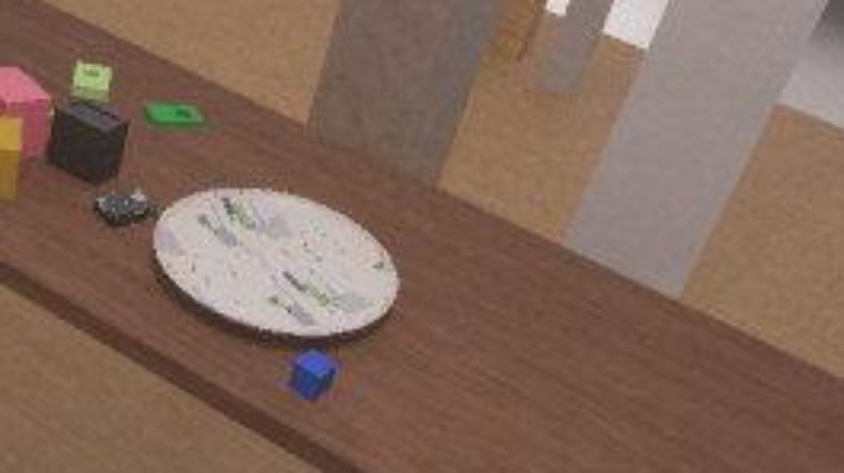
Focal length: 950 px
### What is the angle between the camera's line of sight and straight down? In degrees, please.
61

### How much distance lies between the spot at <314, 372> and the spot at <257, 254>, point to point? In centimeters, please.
23.0

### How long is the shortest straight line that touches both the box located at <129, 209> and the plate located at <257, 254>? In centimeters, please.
2.1

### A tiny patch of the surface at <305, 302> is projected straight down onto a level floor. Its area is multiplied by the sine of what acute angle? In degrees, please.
90

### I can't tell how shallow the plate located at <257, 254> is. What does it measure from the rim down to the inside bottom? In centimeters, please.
2.3

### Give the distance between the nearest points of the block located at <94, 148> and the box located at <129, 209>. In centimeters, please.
4.4

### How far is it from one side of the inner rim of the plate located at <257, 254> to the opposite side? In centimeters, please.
27.4

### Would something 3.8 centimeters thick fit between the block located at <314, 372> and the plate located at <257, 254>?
no

